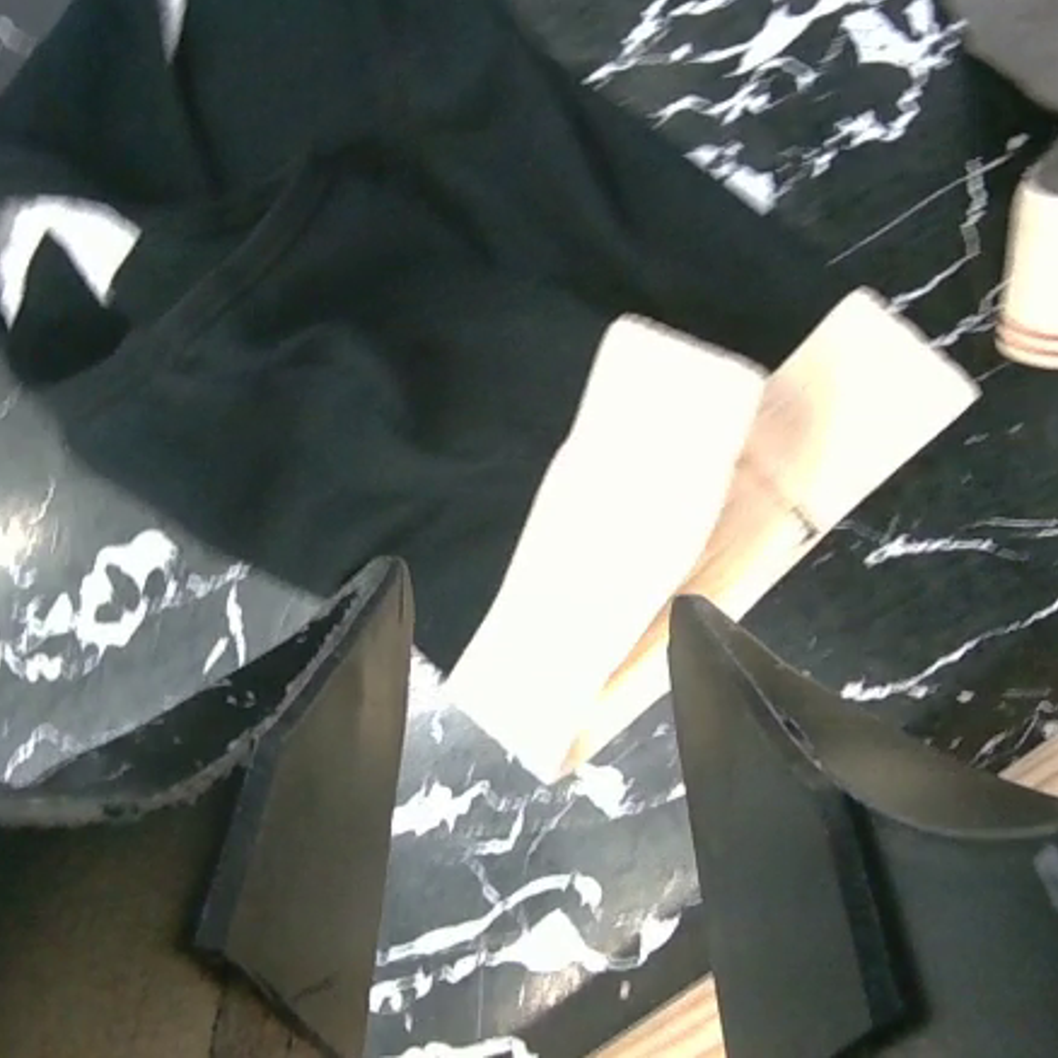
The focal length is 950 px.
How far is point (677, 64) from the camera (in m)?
0.22
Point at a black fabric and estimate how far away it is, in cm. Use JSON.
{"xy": [399, 223], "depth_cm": 24.5}
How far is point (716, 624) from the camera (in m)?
0.12
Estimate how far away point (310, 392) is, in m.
0.24
